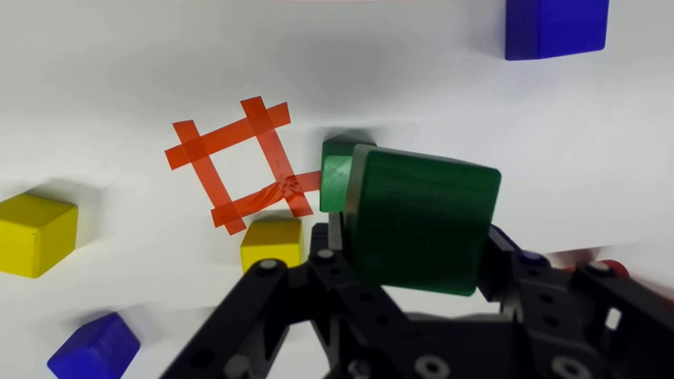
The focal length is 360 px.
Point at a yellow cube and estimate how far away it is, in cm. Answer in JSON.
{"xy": [273, 242], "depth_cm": 30.1}
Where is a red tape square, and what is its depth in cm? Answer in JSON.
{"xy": [276, 158], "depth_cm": 32.6}
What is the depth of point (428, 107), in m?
0.317
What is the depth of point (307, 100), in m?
0.311
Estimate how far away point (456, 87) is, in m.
0.312
